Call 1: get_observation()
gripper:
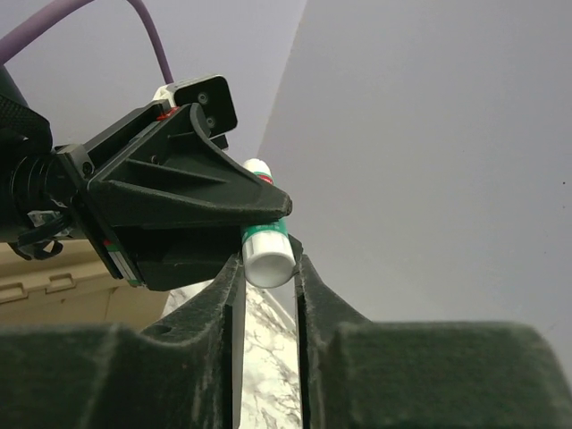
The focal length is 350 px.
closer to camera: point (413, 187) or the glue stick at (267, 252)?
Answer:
The glue stick at (267, 252)
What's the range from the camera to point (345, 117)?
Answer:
26.7 inches
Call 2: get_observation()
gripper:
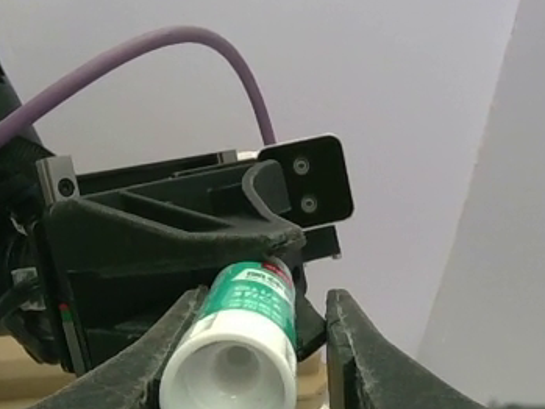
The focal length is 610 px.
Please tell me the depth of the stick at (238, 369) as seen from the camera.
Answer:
3.6 inches
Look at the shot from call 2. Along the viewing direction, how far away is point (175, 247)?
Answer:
6.0 inches
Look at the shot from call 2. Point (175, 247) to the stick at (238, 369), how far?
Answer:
2.5 inches
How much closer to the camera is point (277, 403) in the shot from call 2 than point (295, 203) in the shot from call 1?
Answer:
27.5 inches
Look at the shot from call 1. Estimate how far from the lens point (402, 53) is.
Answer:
23.2 inches
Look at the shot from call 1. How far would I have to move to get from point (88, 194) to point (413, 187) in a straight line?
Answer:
20.9 inches
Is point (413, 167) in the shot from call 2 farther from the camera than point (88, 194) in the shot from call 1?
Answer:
Yes
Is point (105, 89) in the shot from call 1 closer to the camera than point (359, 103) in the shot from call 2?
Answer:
Yes
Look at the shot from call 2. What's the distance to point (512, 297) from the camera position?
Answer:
28.3 inches
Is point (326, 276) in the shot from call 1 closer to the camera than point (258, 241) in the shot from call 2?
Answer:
No
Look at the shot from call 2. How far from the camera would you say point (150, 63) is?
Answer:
25.5 inches
